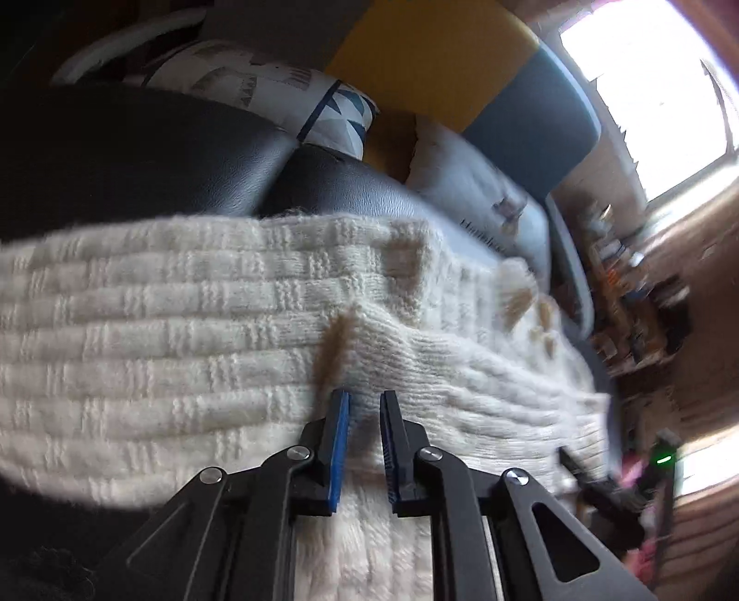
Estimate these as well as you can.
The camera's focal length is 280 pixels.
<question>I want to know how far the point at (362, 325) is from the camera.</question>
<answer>~0.130 m</answer>
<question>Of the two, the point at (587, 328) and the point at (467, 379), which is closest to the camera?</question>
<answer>the point at (467, 379)</answer>
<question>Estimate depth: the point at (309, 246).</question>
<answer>~0.144 m</answer>
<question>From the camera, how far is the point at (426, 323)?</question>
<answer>~0.161 m</answer>
